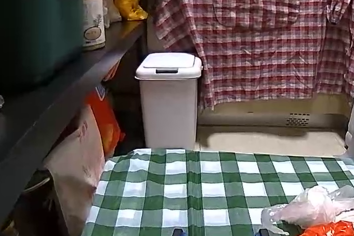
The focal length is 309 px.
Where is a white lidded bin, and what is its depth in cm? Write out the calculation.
Location: (170, 103)
Opposite edges: (140, 99), (197, 101)
Span in pixels = √((197 - 140)² + (101 - 99)²) = 57 px
Actual span ≈ 17.3 cm
Depth = focal length × actual span / span in pixels = 309 × 17.3 / 57 = 93.8 cm
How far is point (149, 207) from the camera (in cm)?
40.4
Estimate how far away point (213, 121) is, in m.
1.27
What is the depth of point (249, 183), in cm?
46.3
